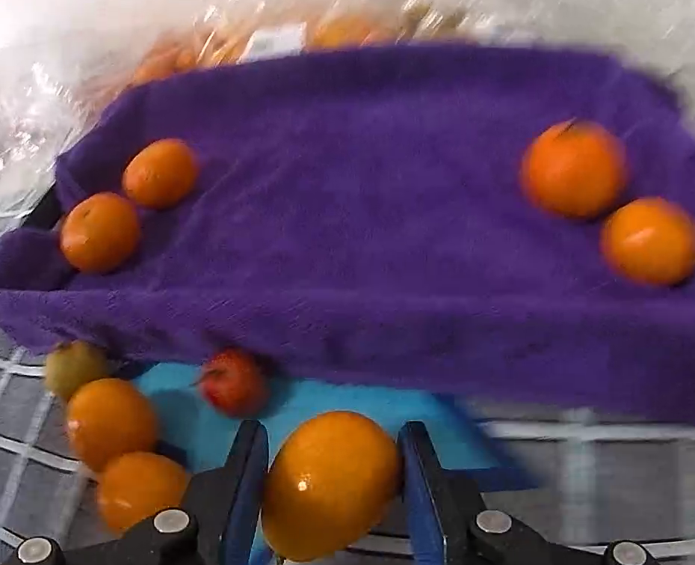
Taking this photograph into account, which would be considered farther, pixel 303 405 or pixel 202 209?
pixel 202 209

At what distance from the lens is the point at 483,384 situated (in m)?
0.137

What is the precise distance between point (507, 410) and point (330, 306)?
66mm

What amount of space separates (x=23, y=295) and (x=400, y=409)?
0.526 ft

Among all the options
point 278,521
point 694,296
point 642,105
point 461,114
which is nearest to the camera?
point 278,521

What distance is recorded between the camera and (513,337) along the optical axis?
0.123 m

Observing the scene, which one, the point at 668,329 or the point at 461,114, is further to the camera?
the point at 461,114

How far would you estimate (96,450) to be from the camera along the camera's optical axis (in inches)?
5.06

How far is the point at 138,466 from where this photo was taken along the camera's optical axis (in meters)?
0.120

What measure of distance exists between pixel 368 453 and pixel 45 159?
1.123 ft

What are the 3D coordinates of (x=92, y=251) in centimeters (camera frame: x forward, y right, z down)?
(19.5, -12.0, -1.6)

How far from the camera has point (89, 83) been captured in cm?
31.4

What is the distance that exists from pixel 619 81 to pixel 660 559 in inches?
9.35

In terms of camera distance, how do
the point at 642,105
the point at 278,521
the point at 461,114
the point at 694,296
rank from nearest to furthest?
1. the point at 278,521
2. the point at 694,296
3. the point at 642,105
4. the point at 461,114

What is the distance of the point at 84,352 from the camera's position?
159 millimetres

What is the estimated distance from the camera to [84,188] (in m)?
0.235

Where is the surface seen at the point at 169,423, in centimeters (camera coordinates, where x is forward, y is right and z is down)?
(15.5, -6.6, 5.1)

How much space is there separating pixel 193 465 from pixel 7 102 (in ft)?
1.276

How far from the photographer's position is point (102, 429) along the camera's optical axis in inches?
5.13

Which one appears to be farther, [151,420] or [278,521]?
[151,420]

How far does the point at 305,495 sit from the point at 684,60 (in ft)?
1.274

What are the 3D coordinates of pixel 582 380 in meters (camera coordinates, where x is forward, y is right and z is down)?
(0.126, 0.072, 0.029)

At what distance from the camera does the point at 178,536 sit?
0.067 meters
